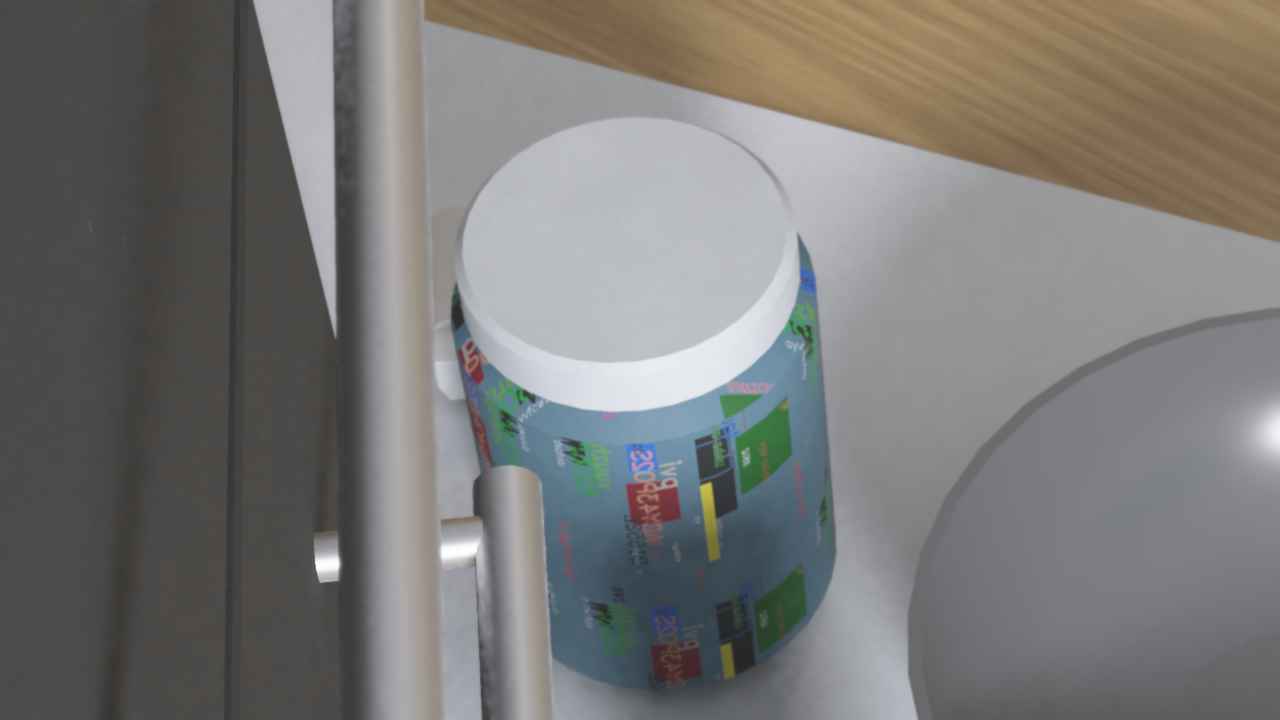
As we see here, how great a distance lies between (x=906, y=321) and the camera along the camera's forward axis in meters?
0.86

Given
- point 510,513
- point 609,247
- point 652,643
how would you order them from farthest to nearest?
point 652,643 > point 609,247 > point 510,513

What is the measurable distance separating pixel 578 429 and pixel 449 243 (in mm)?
148

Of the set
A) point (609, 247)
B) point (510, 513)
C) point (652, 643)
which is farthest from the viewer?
point (652, 643)

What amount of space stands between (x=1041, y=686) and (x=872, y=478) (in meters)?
0.08

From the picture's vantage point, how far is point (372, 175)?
40.4 centimetres

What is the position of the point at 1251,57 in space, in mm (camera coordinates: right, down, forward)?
(155, -77, 904)

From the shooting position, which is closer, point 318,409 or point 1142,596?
point 318,409

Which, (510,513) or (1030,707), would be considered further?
(1030,707)

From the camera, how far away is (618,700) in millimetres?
797

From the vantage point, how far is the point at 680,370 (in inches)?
27.99

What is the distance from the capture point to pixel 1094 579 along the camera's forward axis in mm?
786

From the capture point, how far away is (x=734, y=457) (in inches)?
28.90

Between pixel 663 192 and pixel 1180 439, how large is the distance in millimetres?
138

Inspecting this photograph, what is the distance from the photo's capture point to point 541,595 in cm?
54.5

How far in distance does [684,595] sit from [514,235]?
0.09 m

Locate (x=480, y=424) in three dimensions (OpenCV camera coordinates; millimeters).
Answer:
(-33, 14, 748)

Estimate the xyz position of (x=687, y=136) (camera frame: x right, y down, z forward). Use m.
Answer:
(0.010, -0.047, 0.746)

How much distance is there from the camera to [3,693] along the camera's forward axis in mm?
321

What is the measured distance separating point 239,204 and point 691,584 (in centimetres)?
26.5

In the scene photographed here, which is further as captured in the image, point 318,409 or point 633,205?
point 633,205

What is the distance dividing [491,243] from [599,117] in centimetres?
18.3

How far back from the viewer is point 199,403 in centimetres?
45.3
